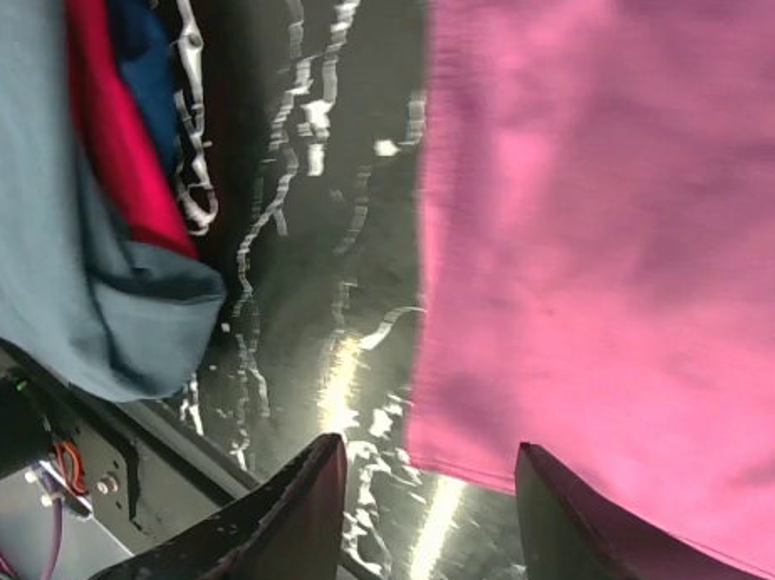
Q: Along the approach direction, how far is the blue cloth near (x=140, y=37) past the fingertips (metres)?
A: 0.179 metres along the approach axis.
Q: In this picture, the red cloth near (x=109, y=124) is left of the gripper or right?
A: Easy: left.
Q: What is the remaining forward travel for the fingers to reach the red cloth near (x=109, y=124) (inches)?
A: 6.2 inches in the pointing direction.
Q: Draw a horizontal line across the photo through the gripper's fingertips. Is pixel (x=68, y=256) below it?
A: No.
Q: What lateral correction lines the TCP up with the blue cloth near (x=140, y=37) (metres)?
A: Approximately 0.110 metres to the left.
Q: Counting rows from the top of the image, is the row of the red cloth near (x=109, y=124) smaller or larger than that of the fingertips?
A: The row number is smaller for the red cloth near (x=109, y=124).
